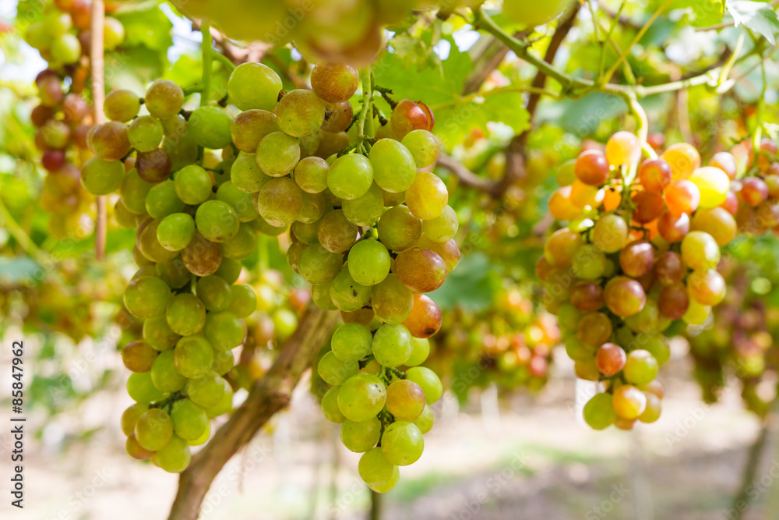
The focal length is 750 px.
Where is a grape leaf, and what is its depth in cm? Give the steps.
Location: (448, 93)
Opposite edges: (376, 63), (526, 127)
Size in the image = sqrt((526 - 376)**2 + (127 - 63)**2) = 163 px
Real size ~ 10.8 cm
Distance from the camera = focal length * real size / size in the image = 750 * 10.8 / 163 = 49.7 cm
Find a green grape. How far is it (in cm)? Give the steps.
Location: (393, 165)
Opposite edges: (380, 139), (403, 191)
Size in the image = sqrt((403 - 380)**2 + (191 - 139)**2) = 57 px
Real size ~ 2.3 cm
Distance from the camera = focal length * real size / size in the image = 750 * 2.3 / 57 = 30.3 cm
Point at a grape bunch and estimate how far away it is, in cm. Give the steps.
Location: (355, 243)
Opposite edges: (311, 72), (414, 458)
Size in the image = sqrt((414 - 311)**2 + (458 - 72)**2) = 400 px
Real size ~ 17.0 cm
Distance from the camera = focal length * real size / size in the image = 750 * 17.0 / 400 = 31.9 cm
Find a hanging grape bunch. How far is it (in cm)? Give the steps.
Location: (635, 265)
Opposite edges: (600, 429), (667, 148)
Size in the image = sqrt((667 - 600)**2 + (429 - 148)**2) = 289 px
Real size ~ 16.7 cm
Distance from the camera = focal length * real size / size in the image = 750 * 16.7 / 289 = 43.3 cm
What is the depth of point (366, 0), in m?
0.21
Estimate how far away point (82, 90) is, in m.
0.58
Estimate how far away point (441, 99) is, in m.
0.50
